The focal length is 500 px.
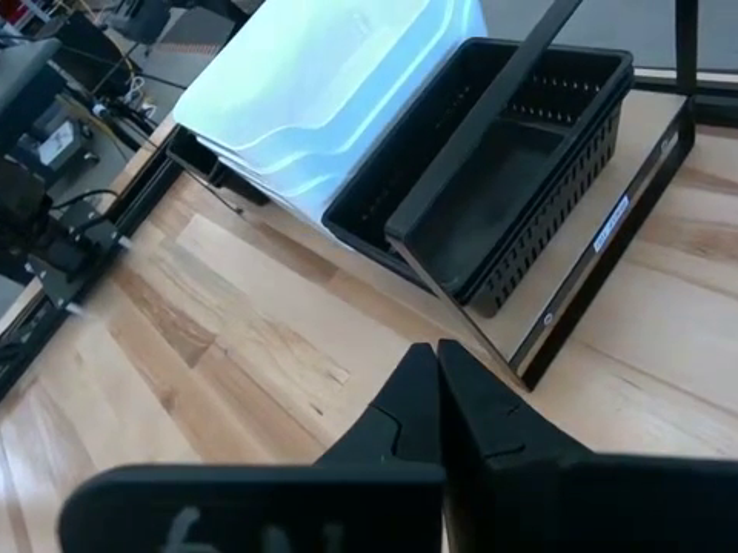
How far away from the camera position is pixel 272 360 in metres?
0.442

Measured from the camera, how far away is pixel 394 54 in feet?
1.041

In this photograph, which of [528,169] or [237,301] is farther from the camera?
[237,301]

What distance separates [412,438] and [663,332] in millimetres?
277

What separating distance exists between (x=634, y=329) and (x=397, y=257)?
0.504 feet

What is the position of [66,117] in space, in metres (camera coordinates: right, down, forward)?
(-2.244, -1.183, 3.729)

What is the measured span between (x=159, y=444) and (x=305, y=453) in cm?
17.3

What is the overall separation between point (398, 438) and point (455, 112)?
32.0 centimetres

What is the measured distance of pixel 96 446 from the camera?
51.4 centimetres

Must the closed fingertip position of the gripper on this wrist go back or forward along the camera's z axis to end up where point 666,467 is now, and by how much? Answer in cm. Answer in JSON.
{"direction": "back", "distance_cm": 7.4}

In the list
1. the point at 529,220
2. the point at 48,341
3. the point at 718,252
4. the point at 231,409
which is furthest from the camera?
the point at 48,341

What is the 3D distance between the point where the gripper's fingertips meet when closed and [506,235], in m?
0.149

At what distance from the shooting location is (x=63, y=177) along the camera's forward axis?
363.8 centimetres

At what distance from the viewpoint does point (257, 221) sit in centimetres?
56.1

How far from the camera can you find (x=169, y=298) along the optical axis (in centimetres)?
57.9

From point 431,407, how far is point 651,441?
24.7cm

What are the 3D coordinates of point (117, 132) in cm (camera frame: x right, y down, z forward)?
(-75.2, -43.1, 150.4)

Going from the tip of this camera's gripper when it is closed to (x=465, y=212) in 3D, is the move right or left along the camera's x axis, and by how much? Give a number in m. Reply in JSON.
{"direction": "right", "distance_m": 0.051}

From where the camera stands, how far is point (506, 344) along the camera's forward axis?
0.912 feet

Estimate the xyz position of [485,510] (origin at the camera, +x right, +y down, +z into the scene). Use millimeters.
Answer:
(16, 32, 67)

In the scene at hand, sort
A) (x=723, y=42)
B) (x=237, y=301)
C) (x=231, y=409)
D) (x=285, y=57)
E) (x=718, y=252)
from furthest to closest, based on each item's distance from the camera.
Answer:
(x=723, y=42) → (x=237, y=301) → (x=231, y=409) → (x=285, y=57) → (x=718, y=252)

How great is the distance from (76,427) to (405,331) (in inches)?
16.03

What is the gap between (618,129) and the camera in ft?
1.030

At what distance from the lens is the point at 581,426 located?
0.284 metres

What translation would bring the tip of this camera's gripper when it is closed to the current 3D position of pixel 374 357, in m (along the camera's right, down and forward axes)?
(-0.008, 0.043, 0.278)

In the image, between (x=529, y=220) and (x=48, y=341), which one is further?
(x=48, y=341)

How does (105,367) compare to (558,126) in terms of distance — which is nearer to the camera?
(558,126)
